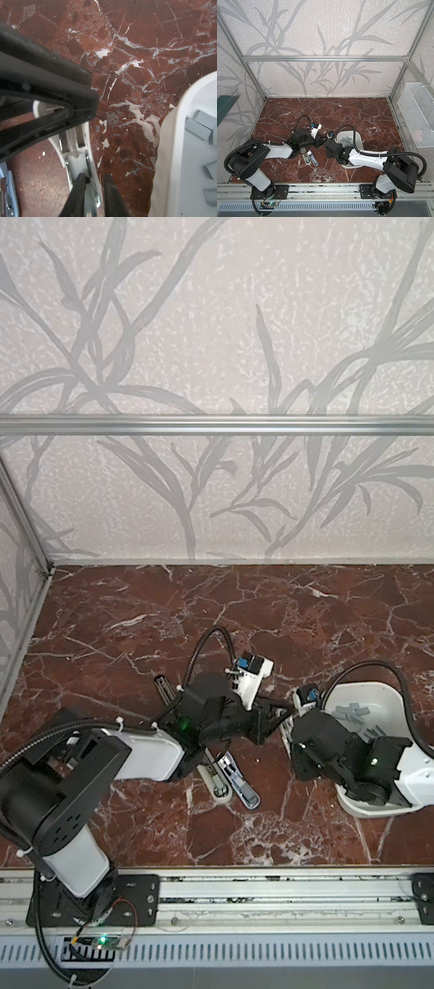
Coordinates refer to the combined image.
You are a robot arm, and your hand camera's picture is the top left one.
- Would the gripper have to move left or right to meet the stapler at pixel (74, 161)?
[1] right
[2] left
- [2]
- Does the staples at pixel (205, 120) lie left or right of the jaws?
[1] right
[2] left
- [1]
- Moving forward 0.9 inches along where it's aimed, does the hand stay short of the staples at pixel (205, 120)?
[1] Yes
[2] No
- [1]
